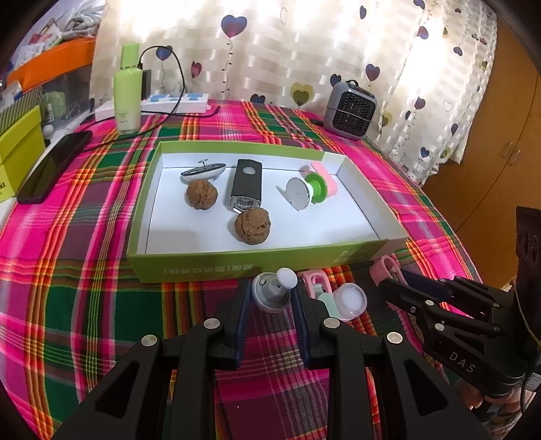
In the real scene, the green bottle seen at 127,91 and the power strip seen at 168,101 are separated by 12.4 centimeters, point to point.
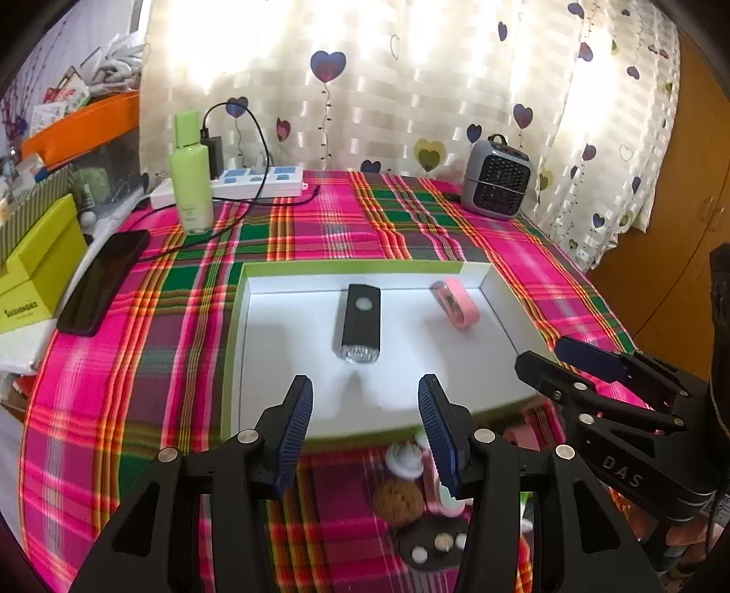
In the real scene, the plaid-covered bench seen at 356,228 and the black flashlight seen at 361,322 are separated by 17.2 centimeters, point to point.
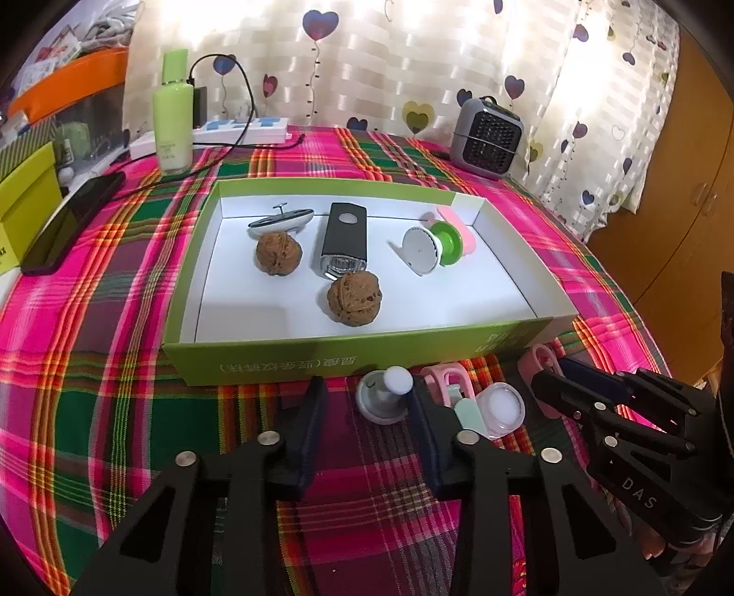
In the real scene, the grey-and-white knob seen at 383,397 and pixel 266,265 are separated by 10.1 centimeters, point to point.
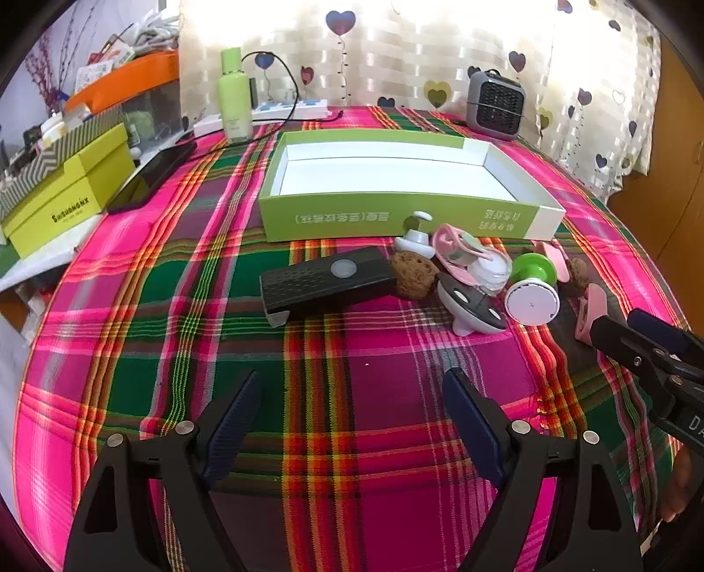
In the real scene, the empty green box seen at 396,176 and pixel 454,119 are separated by 39.7 centimeters, point to point.
